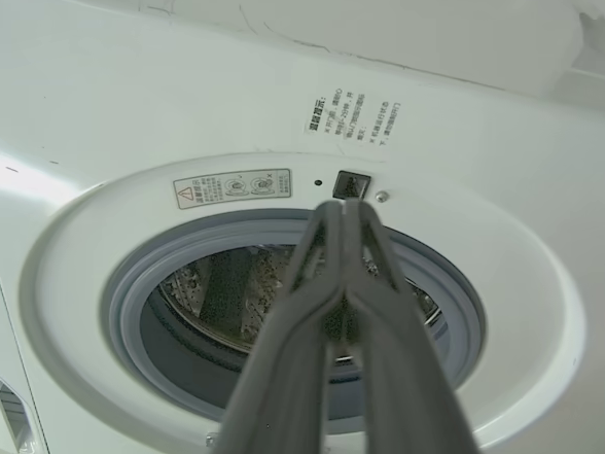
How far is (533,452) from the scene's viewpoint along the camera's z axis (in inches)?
22.22

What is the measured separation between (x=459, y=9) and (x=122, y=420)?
0.535 m

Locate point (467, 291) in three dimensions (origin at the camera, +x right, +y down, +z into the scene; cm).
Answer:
(13.5, 5.3, 41.4)

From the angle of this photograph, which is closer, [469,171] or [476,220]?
[469,171]

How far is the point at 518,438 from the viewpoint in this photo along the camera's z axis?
0.540 m

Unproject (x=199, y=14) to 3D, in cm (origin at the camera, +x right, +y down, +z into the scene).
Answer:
(-5.3, -10.9, 25.6)

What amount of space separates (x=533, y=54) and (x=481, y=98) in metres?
0.083

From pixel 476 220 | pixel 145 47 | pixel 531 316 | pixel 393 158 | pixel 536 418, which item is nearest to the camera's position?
pixel 145 47

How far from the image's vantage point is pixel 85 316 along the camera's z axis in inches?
18.27

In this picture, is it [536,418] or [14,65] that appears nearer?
[14,65]

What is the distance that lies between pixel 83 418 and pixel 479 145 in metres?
0.497

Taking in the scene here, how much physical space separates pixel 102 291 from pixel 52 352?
0.366 feet

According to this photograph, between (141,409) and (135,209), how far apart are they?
304 millimetres

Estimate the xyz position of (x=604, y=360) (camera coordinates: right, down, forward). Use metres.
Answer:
(0.264, 0.118, 0.435)

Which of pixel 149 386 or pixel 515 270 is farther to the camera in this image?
pixel 149 386

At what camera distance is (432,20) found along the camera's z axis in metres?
0.324

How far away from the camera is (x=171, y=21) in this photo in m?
0.253

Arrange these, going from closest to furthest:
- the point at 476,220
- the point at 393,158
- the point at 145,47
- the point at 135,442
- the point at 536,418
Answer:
the point at 145,47
the point at 393,158
the point at 476,220
the point at 536,418
the point at 135,442

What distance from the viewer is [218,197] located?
0.357m

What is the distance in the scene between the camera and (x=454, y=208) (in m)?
0.347

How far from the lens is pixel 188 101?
0.928 ft

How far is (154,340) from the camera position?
20.55 inches

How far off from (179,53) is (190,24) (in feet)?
0.055
